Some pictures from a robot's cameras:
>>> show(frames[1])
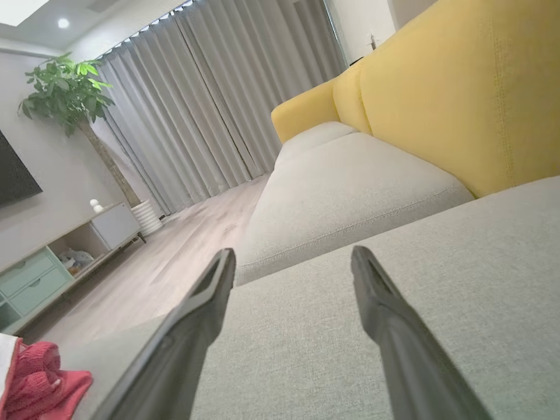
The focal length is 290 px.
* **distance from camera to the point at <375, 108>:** 1.25 metres
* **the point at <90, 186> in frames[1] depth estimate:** 3.10 metres
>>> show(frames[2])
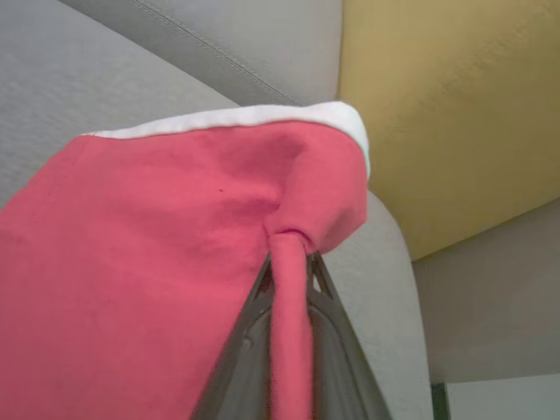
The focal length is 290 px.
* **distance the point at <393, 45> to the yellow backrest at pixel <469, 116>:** 0.24 metres
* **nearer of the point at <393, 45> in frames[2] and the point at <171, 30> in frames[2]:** The point at <171, 30> in frames[2]
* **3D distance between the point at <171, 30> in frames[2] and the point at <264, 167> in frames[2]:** 0.37 metres
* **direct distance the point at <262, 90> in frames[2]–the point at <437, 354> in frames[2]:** 0.54 metres
